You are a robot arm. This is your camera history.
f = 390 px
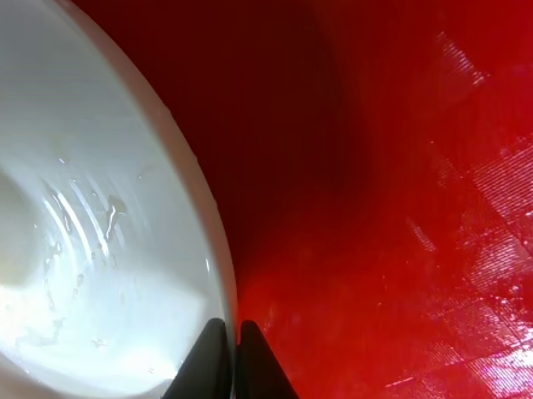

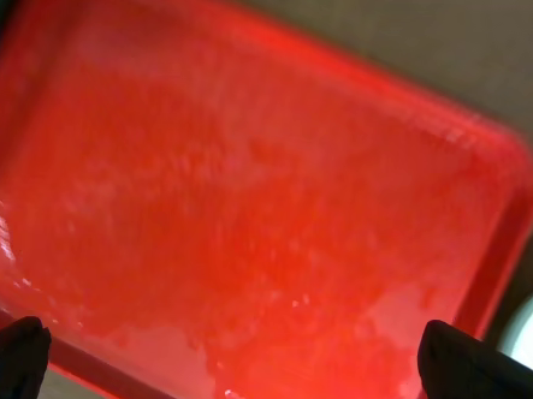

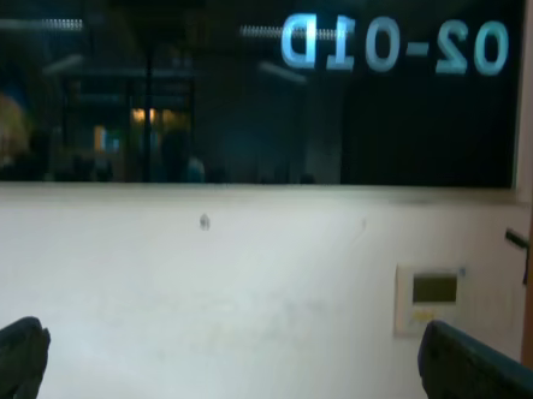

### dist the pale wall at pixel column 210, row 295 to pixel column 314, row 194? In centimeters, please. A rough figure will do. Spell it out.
twenty-five centimetres

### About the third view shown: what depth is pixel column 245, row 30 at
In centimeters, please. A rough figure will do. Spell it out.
sixty-five centimetres

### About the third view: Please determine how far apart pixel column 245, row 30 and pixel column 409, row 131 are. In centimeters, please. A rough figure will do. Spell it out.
thirty-three centimetres

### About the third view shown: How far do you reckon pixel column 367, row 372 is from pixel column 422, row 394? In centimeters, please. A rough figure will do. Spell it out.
eleven centimetres

